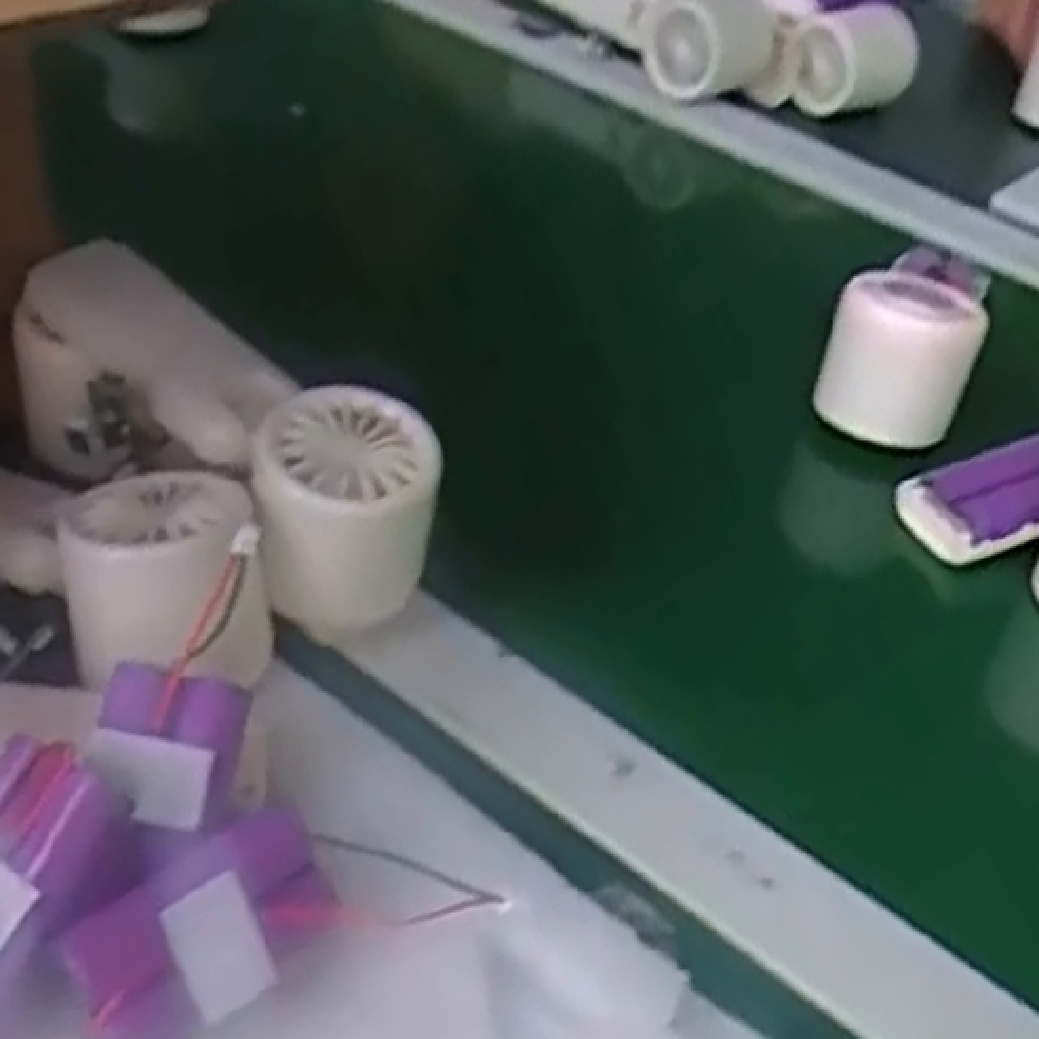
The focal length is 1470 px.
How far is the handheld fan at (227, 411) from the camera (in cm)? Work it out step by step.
Opposite edges: (15, 324), (425, 557)
True size: about 15.1 cm
Size in the image = sqrt((425 - 15)^2 + (557 - 324)^2) = 472 px
Depth = focal length * true size / size in the image = 1470 * 15.1 / 472 = 47.0 cm
